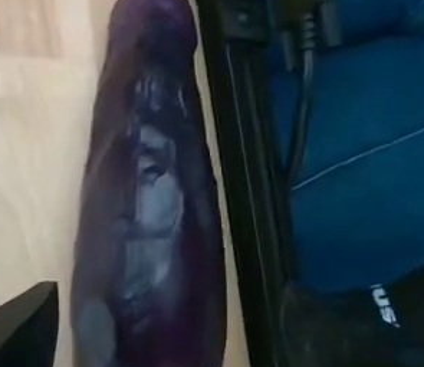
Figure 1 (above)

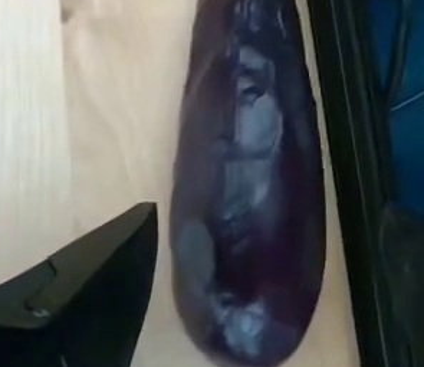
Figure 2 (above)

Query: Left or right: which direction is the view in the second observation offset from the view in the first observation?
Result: left
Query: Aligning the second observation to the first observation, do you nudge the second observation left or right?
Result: left
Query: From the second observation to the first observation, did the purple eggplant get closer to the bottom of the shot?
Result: yes
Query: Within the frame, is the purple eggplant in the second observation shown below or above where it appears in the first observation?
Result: above
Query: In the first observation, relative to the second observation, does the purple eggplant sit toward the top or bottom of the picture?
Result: bottom
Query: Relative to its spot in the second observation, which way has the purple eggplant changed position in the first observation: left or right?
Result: left
